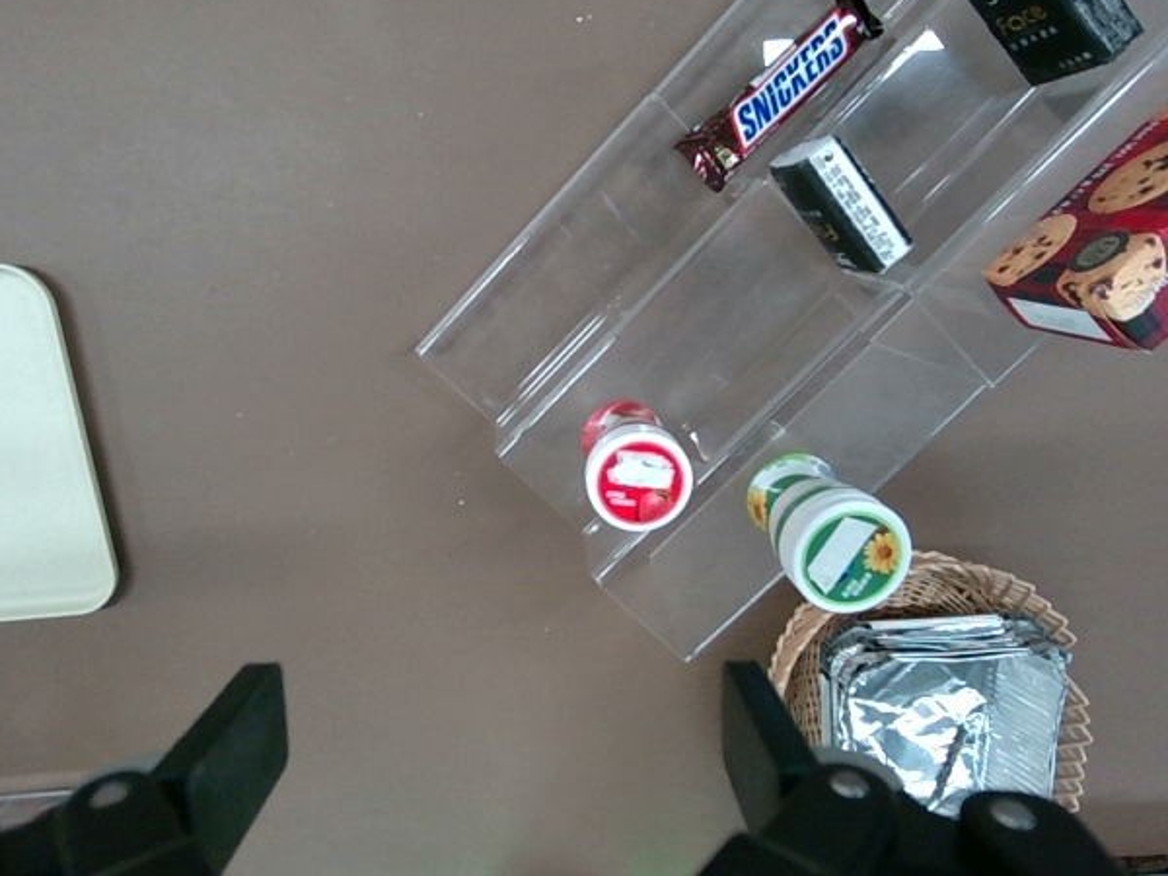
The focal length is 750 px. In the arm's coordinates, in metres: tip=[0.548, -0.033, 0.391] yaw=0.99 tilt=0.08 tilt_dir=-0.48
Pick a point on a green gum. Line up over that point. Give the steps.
Green gum: pixel (834, 538)
Where the gripper would land: (537, 367)
Error right in the image ≈ 0.133 m
Error up in the image ≈ -0.044 m
Image right, in the arm's axes = (cos(yaw), sin(yaw)) = (cos(0.99), sin(0.99)) = (0.549, 0.836)
Image up, in the arm's axes = (-sin(yaw), cos(yaw)) = (-0.836, 0.549)
Move = error right · image right + error up · image up = 0.133 · (0.549, 0.836) + (-0.044) · (-0.836, 0.549) = (0.110, 0.087) m
Goal = tip + move = (0.548, -0.033) + (0.110, 0.087) = (0.658, 0.054) m
Length of the move = √(0.110² + 0.087²) = 0.140 m
Lined up before moving (within 0.02 m)? 0.140 ≥ 0.02, so no
